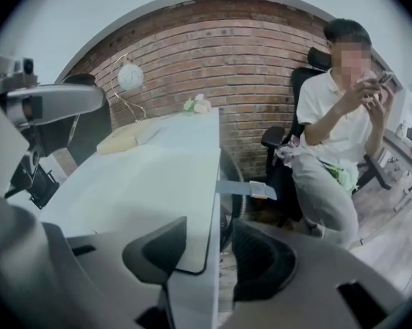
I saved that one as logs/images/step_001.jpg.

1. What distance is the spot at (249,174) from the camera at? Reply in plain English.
I'd say 1.004 m.
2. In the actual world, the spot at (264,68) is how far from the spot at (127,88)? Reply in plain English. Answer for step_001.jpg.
That's roughly 0.774 m.
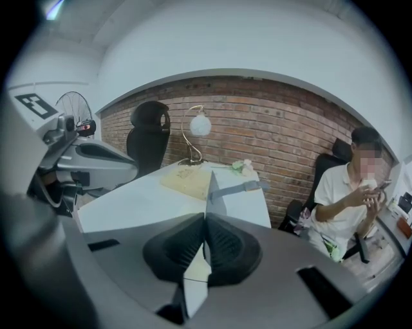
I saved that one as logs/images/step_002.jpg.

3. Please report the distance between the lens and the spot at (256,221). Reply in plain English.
The depth is 0.275 m.
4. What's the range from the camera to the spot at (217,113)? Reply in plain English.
0.699 m, roughly.
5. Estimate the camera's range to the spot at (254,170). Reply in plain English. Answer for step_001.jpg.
About 0.980 m from the camera.
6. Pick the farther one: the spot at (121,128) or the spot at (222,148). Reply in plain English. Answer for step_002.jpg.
I'd go with the spot at (121,128).
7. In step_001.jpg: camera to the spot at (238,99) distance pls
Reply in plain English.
The spot at (238,99) sits about 0.630 m away.
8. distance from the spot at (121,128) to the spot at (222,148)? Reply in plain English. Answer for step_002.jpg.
They're about 1.519 m apart.
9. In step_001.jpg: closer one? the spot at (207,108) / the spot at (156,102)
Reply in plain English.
It looks like the spot at (207,108) is nearer.
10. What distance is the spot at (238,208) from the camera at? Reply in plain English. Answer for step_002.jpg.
About 0.336 m.
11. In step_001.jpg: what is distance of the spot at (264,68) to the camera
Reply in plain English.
The camera is 0.490 m from the spot at (264,68).
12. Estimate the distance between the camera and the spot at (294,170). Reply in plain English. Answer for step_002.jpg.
It's about 0.625 m away.
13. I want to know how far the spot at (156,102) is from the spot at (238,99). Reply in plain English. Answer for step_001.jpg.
About 0.541 m.
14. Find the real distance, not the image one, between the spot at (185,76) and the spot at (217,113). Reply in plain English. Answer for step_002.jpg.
About 0.406 m apart.
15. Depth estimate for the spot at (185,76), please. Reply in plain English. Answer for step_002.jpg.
The depth is 0.589 m.
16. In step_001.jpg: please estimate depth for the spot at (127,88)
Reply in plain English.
It's roughly 0.431 m from the lens.
